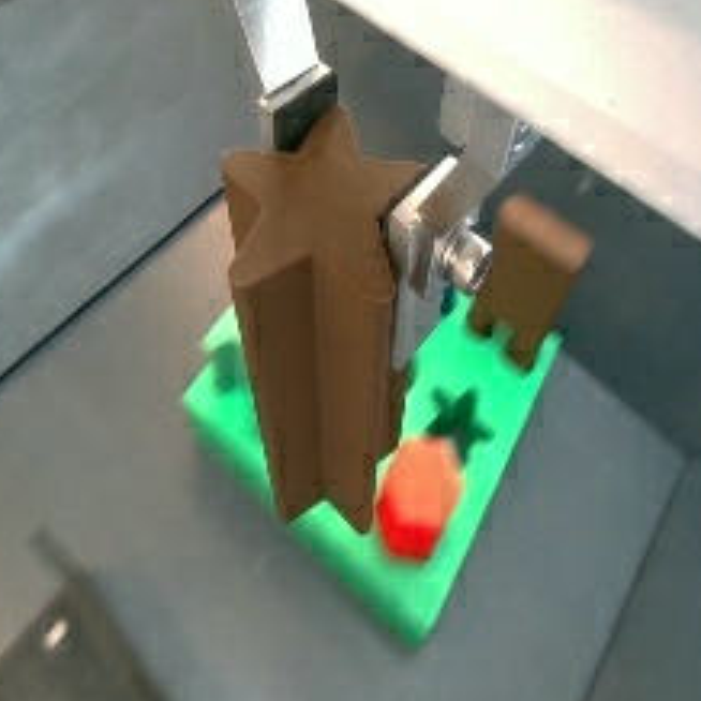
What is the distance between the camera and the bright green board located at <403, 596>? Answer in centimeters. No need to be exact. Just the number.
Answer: 34
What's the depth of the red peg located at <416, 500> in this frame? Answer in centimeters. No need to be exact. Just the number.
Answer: 32
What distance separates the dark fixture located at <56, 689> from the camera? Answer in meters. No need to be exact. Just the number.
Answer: 0.34
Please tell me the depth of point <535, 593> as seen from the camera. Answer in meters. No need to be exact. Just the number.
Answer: 0.40
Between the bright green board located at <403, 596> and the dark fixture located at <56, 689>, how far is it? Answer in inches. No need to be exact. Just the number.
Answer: 10
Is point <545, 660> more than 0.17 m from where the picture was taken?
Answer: yes
